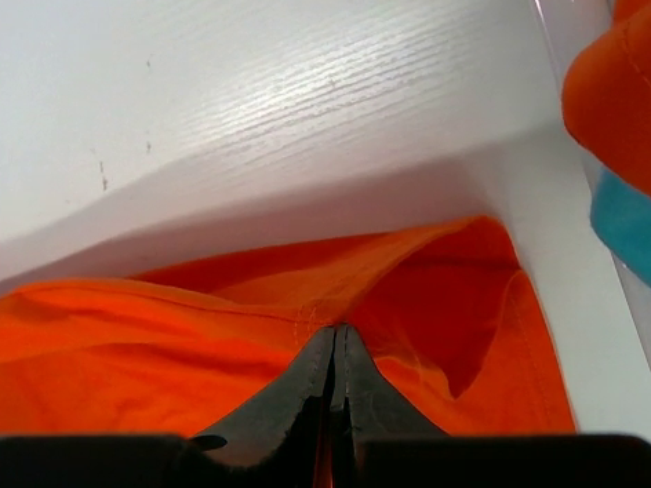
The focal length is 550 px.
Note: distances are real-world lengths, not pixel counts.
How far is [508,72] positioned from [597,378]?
0.159m

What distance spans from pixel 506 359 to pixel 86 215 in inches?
10.55

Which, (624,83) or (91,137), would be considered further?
(91,137)

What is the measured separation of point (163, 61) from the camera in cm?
28.2

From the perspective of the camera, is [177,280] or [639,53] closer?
[639,53]

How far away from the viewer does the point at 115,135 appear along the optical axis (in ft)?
1.033

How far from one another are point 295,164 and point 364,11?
0.263 feet

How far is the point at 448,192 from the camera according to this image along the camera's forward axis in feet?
0.833

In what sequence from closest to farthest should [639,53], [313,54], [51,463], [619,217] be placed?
1. [51,463]
2. [639,53]
3. [619,217]
4. [313,54]

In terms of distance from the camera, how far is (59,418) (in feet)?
1.439

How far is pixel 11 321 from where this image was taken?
380mm

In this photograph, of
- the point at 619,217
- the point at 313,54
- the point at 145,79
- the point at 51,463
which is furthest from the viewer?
the point at 145,79

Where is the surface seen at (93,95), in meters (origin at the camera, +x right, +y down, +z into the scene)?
(-0.127, -0.081, 0.309)

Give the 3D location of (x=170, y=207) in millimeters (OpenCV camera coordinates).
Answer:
(-89, -21, 322)

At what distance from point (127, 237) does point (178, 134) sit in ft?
0.284

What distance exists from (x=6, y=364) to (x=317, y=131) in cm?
34.0

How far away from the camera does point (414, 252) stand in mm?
267

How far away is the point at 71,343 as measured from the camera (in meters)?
0.366

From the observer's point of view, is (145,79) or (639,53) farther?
(145,79)

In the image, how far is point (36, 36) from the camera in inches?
12.09

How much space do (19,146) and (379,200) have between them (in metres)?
0.234

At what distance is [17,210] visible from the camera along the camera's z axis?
37.7 centimetres

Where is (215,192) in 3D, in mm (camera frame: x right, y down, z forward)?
(-60, -28, 305)
